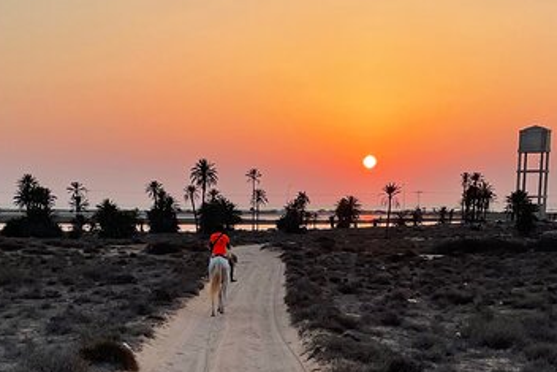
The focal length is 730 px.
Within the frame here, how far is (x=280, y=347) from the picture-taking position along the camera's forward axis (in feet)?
62.3

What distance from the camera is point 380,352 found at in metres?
17.2

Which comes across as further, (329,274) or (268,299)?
(329,274)

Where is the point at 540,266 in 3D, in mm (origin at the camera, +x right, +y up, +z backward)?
(18197, -5634, -51561)

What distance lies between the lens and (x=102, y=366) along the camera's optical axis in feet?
49.1

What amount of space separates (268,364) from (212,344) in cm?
286

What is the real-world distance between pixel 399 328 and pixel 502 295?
39.9 ft

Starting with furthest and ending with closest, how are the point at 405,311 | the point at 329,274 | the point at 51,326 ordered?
the point at 329,274 > the point at 405,311 > the point at 51,326

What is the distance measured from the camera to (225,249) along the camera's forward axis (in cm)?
2522

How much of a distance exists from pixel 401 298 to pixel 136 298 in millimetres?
12440

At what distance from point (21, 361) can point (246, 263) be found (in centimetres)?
4019

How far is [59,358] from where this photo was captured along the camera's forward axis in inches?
545

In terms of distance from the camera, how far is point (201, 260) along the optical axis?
56.6 m

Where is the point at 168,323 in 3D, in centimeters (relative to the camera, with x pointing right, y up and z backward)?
(-337, -422, -2234)

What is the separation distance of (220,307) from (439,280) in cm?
2235

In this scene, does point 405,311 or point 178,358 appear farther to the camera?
point 405,311

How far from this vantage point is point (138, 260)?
58664 mm

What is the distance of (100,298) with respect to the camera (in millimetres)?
31901

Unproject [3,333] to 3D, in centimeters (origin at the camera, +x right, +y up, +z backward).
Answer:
(-848, -455, -2237)

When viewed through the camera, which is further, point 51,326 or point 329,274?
point 329,274

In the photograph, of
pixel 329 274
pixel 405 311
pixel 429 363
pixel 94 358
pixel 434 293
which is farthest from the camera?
pixel 329 274

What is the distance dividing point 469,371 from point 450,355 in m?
2.02

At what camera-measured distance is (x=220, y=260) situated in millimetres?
24612
